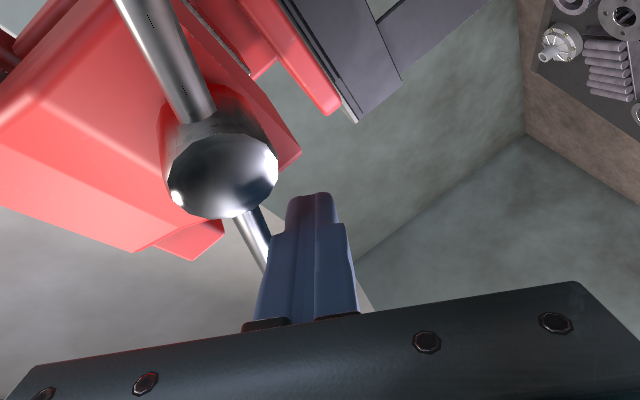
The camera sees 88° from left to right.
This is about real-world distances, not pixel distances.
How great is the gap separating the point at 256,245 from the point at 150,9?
0.077m

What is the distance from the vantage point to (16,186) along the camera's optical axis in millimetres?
113

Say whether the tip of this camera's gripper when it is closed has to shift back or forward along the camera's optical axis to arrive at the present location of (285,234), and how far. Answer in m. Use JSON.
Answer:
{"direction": "back", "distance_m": 0.033}

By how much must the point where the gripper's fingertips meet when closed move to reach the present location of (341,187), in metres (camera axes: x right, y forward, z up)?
(0.102, 1.384, 0.064)

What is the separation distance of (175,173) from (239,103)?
2.7 centimetres

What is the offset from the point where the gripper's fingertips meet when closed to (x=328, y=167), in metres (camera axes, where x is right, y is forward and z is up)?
(0.039, 1.267, 0.144)

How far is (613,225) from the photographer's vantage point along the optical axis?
1456 mm

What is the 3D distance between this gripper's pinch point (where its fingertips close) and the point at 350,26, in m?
0.118

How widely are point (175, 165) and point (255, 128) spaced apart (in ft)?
0.070

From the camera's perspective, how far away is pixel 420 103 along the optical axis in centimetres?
138.8

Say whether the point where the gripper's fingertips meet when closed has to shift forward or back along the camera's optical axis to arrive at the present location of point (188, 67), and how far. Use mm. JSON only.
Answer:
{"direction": "back", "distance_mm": 81}

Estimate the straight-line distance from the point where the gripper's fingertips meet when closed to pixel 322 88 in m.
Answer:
0.072

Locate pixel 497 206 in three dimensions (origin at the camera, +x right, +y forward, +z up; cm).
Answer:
(92.8, 174.3, -3.4)

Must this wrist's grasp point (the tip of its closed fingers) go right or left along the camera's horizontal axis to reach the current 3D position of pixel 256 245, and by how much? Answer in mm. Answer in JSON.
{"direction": "left", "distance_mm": 20}

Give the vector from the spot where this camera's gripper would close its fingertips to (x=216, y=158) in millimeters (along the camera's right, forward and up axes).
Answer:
(-22, -72, 16)

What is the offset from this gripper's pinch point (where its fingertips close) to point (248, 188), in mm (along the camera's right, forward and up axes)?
(-17, -62, 9)

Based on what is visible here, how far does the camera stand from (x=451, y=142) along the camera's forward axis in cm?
164.1

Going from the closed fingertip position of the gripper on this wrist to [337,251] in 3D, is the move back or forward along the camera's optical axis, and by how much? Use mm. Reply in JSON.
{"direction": "back", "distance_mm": 47}

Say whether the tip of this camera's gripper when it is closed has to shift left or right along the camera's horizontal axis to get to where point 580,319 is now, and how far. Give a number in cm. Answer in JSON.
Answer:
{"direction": "right", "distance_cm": 4.5}

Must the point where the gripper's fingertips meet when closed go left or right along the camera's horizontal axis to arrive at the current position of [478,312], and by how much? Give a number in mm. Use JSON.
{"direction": "right", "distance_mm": 31}
